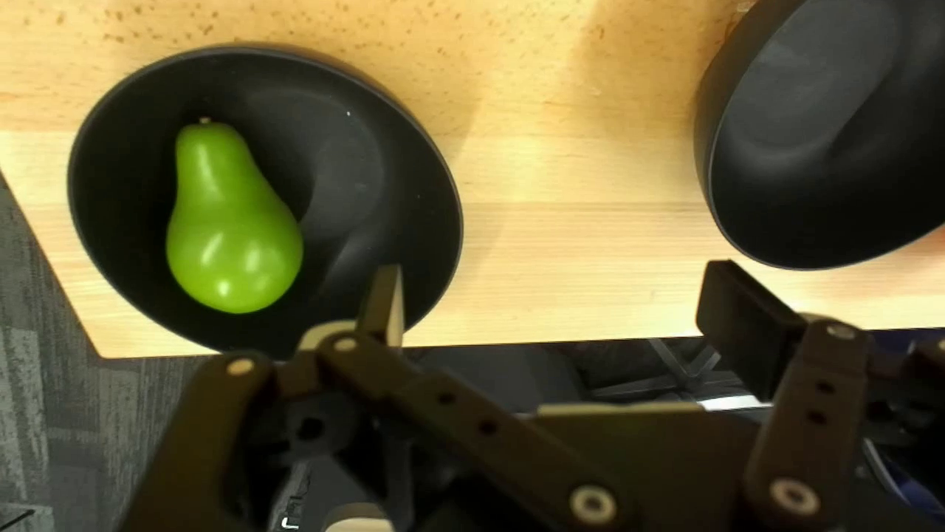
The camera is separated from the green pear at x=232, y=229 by 261 millimetres.
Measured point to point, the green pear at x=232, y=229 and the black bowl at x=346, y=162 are 67 millimetres apart.
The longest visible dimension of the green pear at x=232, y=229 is 85 millimetres.
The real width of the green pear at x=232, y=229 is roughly 60 millimetres.
